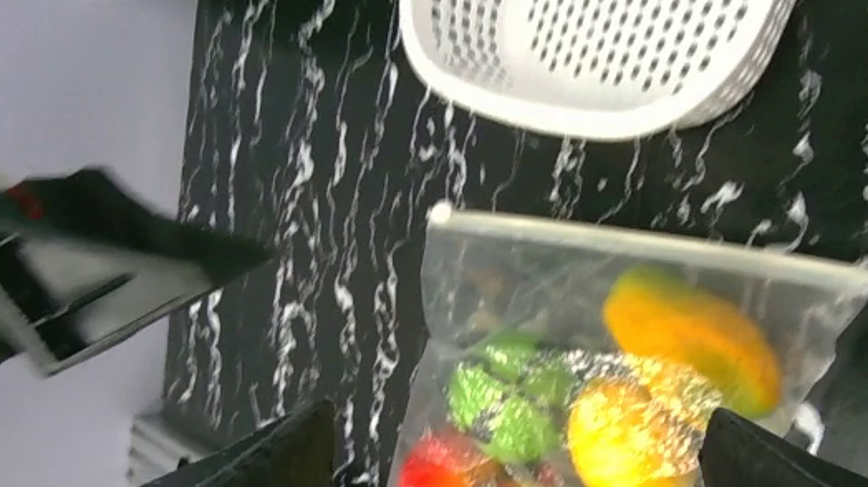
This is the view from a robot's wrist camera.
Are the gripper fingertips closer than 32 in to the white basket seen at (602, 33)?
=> Yes
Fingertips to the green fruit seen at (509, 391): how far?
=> 8.8 in
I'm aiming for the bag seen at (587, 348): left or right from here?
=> Right
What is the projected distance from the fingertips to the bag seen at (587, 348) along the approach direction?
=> 6.2 in
